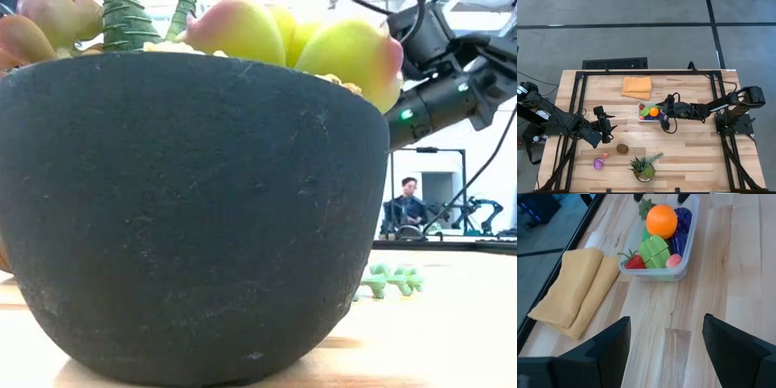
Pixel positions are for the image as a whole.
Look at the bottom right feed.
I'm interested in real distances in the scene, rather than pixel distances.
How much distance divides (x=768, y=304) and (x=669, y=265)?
5.60 inches

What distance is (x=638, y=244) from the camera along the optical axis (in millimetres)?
329

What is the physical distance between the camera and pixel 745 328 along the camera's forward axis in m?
0.222

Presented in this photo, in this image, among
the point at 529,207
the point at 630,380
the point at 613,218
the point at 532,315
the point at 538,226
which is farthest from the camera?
the point at 538,226

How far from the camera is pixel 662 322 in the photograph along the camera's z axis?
10.81 inches

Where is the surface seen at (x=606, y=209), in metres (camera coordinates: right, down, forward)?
(-0.124, -0.252, 0.545)

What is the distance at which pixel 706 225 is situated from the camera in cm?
33.9

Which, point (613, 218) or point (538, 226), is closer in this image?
point (613, 218)

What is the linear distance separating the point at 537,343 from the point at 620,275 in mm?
228

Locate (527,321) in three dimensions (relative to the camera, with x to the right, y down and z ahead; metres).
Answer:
(-0.269, 0.069, 0.393)

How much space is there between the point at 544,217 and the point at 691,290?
348.1cm

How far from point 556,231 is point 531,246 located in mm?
526

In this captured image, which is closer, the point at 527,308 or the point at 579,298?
the point at 579,298

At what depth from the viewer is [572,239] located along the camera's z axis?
0.499 metres

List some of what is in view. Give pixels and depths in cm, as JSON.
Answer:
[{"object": "tupperware", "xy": [686, 250], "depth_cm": 25.7}, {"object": "strawberry", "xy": [635, 260], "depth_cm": 28.7}]

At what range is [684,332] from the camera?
9.95 inches

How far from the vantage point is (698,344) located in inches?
9.32

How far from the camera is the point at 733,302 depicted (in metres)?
0.244
